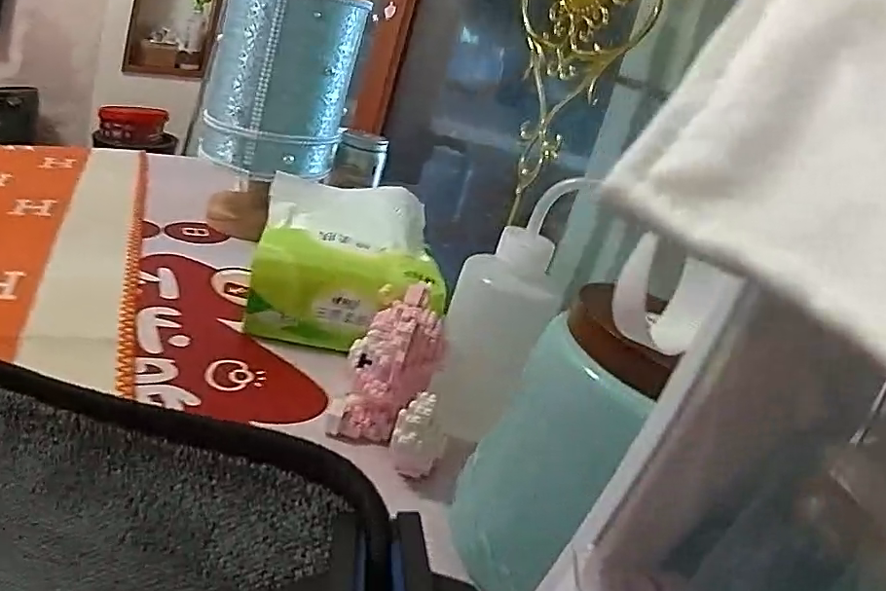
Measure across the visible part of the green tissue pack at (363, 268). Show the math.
Actual size ≈ 13.0 cm
Edges: (255, 256), (441, 277)
Size in the image = sqrt((441 - 255)^2 + (277 - 256)^2) = 187 px
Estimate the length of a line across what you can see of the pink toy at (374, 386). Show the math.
Actual size ≈ 8.9 cm
Edges: (339, 435), (431, 309)
Size in the image = sqrt((431 - 339)^2 + (435 - 309)^2) = 156 px
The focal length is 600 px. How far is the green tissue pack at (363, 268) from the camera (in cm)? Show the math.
Distance = focal length * actual size / size in the image = 600 * 13.0 / 187 = 41.7 cm
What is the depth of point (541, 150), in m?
0.450
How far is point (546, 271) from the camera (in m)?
0.329
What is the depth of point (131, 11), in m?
1.504
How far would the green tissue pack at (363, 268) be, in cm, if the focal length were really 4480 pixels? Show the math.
Distance = focal length * actual size / size in the image = 4480 * 13.0 / 187 = 311.4 cm
